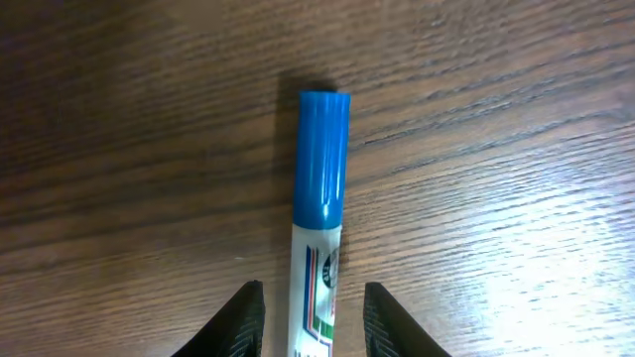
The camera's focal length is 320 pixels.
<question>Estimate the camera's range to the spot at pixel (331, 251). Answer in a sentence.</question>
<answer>Relative to the camera, the spot at pixel (331, 251) sits at a depth of 3.8 in.</answer>
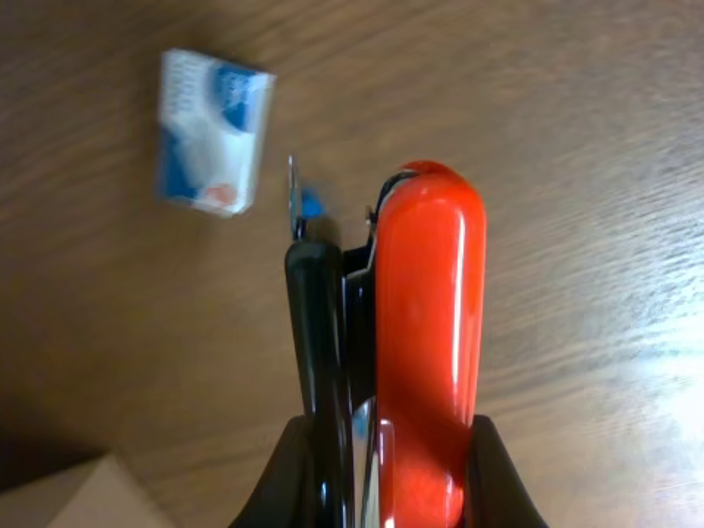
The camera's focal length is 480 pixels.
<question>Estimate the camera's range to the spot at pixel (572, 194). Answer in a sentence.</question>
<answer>Relative to the camera, the spot at pixel (572, 194) sits at a depth of 6.8 in.</answer>
